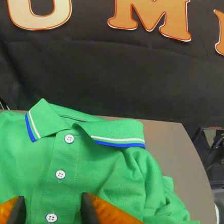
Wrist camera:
lens-to-grey table located at column 177, row 147 distance (cm): 28.6
camera depth of the spot at pixel column 8, row 96 (cm): 89.9
extra camera distance the spot at pixel column 145, row 34 compared to the spot at pixel column 187, row 169 (cm): 46.4
closer: the spot at pixel column 29, row 50 or the spot at pixel column 181, row 145: spot at pixel column 181, row 145
